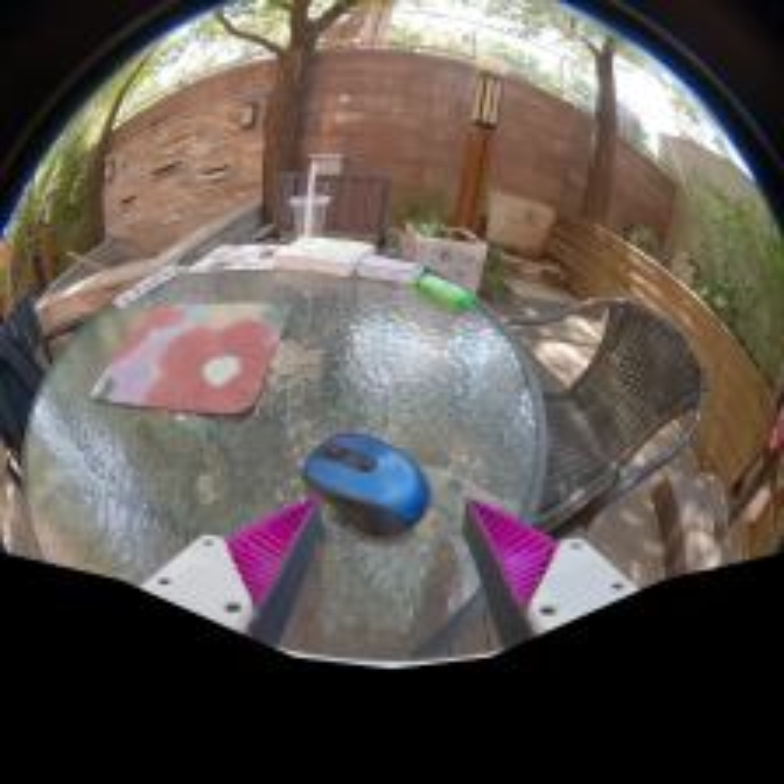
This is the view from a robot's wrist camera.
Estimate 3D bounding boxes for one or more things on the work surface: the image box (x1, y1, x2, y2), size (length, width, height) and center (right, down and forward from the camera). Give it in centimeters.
blue computer mouse: [301, 434, 430, 539]; [8.6, 5.4, 3.3]; [-1.8, 6.5, 20.5] cm

